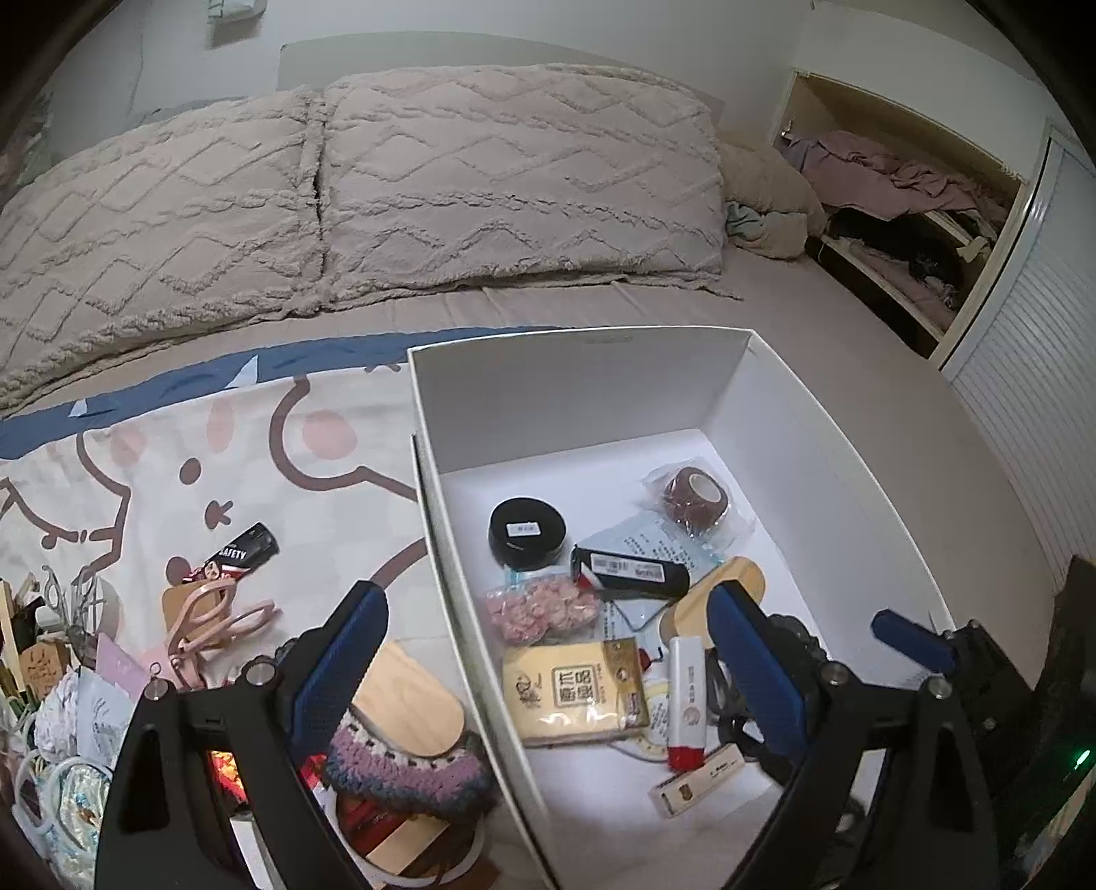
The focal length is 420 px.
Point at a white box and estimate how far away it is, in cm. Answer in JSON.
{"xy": [565, 418], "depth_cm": 30.4}
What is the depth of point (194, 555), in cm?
22.0
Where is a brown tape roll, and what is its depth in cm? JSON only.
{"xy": [694, 498], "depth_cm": 28.1}
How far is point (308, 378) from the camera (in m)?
0.296
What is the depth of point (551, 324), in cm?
48.6
